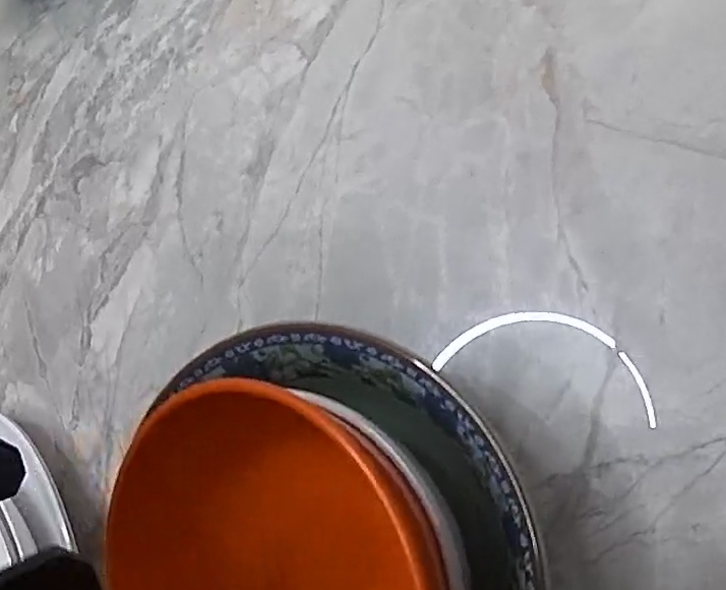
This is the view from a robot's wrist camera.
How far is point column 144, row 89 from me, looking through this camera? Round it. Maybe 0.33 m.
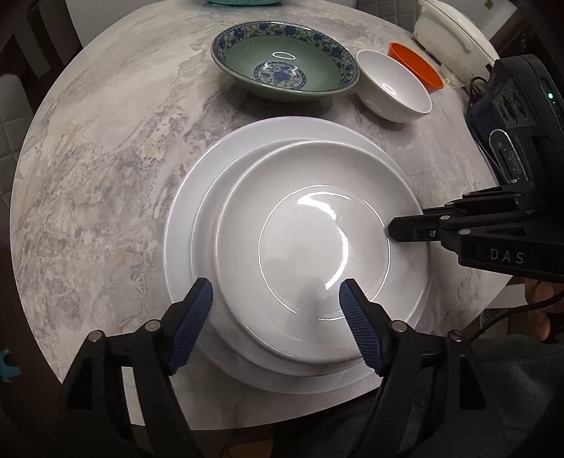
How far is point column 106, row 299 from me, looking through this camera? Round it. Maybe 0.13 m.
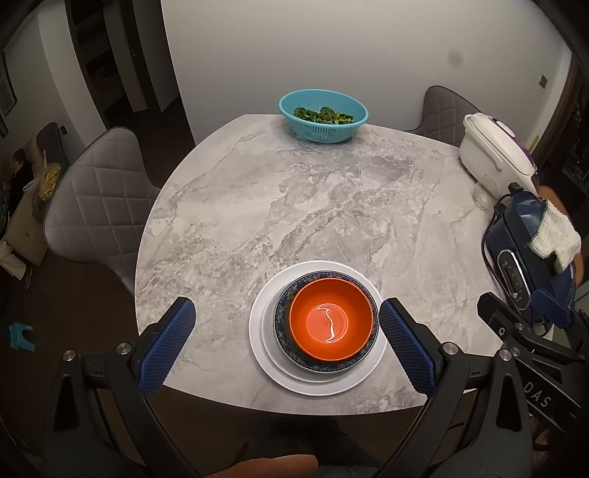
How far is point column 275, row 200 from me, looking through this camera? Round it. Maybe 0.48 m.
